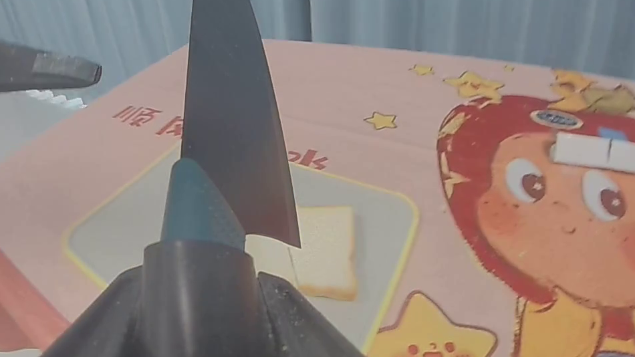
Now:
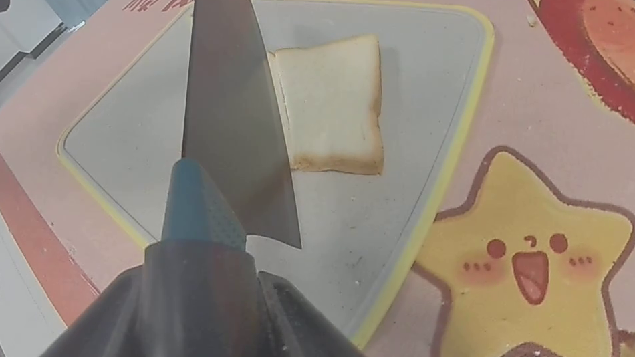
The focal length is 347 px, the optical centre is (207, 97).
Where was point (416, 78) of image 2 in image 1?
[367, 241]
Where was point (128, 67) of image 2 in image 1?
[129, 182]
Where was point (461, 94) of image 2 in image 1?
[395, 255]
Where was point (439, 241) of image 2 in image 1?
[379, 344]
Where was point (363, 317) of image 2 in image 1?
out of view
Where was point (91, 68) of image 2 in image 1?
[86, 170]
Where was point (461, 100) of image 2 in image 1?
[394, 259]
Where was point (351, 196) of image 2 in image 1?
[326, 315]
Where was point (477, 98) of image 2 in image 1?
[404, 259]
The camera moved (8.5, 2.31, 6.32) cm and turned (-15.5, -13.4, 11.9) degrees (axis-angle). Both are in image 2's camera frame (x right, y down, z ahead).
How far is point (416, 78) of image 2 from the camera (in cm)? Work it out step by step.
In image 1: (367, 241)
Lens distortion: too large to triangulate
Depth by eye ≈ 15.4 cm
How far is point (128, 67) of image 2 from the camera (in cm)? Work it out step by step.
In image 1: (129, 182)
Lens distortion: small
Without the rotation = (129, 182) rotated by (15.5, 13.4, -11.9) degrees = (221, 91)
Disparity in x = 221 - 128 = 93 px
Pixels from centre = 221 - 207 = 14 px
Depth = (focal length × move right - pixels from centre × move ahead) / disparity = (347 × 8.5 - 14 × 6.32) / 93 = (2949.5 - 88.48) / 93 = 2861.02 / 93 = 30.8 cm
